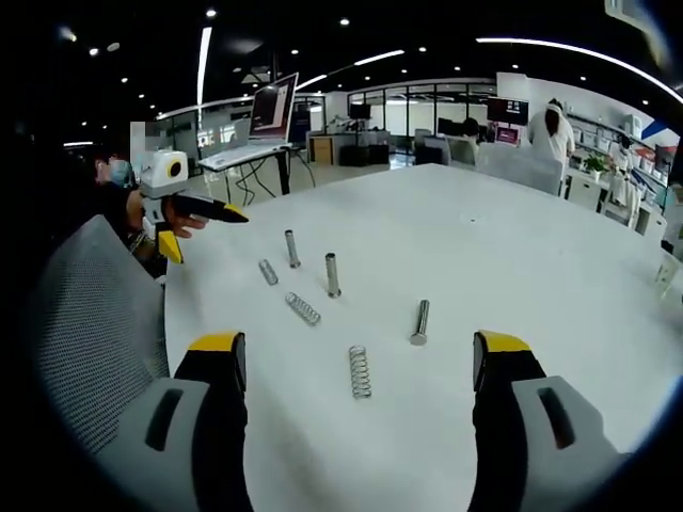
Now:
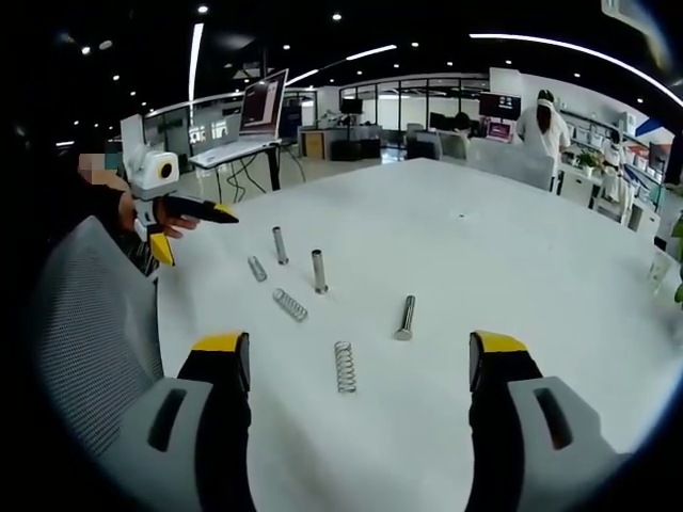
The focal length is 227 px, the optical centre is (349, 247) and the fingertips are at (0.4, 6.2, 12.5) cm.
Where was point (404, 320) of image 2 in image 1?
[419, 324]
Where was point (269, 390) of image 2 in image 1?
[270, 392]
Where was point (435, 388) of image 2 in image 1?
[449, 392]
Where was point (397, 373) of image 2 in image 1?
[411, 378]
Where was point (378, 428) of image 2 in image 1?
[392, 433]
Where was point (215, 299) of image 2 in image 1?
[224, 300]
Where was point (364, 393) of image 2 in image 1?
[378, 398]
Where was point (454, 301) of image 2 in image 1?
[465, 304]
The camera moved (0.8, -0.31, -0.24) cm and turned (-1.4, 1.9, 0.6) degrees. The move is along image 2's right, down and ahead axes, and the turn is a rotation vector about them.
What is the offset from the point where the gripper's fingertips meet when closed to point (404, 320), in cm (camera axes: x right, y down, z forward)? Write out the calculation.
In image 1: (419, 324)
Lens distortion: small
Without the rotation = (419, 324) rotated by (1.4, -1.9, -0.6) degrees = (411, 316)
Disparity in x = 411 - 404 = 7 px, too small to triangulate
Estimated depth ≈ 24.5 cm
Right of the camera ≈ 6.4 cm
Down from the camera ≈ 8.4 cm
Offset = (right, down, depth) - fingertips = (6.4, 8.4, 24.5) - (0.4, 6.2, 12.5) = (6.0, 2.2, 12.0) cm
Between the fingers? no
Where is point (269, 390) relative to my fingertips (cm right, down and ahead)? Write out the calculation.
In image 1: (270, 392)
Lens distortion: too large to triangulate
Estimated depth ≈ 17.2 cm
Right of the camera ≈ -7.5 cm
Down from the camera ≈ 13.5 cm
Offset = (right, down, depth) - fingertips = (-7.5, 13.5, 17.2) - (0.4, 6.2, 12.5) = (-7.9, 7.3, 4.7) cm
Between the fingers? no
